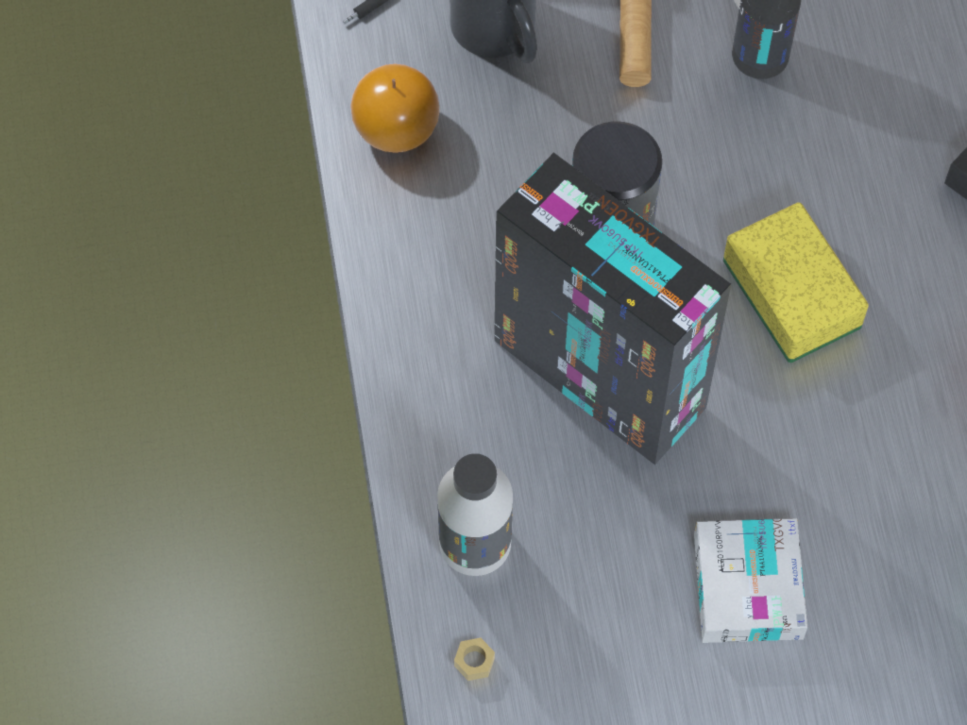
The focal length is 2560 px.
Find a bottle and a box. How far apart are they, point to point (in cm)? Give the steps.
Bottle: pixel (475, 515), depth ~ 177.9 cm
Box: pixel (750, 581), depth ~ 184.0 cm
Gap across the image ~ 20.3 cm
Depth gap = 184.0 - 177.9 = 6.1 cm
Total distance = sqrt(gap across the image**2 + depth gap**2) = sqrt(20.3**2 + 6.1**2) = 21.2 cm
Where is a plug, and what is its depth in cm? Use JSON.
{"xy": [364, 9], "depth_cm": 206.5}
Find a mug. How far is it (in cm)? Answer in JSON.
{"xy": [495, 27], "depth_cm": 201.7}
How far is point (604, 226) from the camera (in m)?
1.756
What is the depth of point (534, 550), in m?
1.878
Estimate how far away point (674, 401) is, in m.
1.826
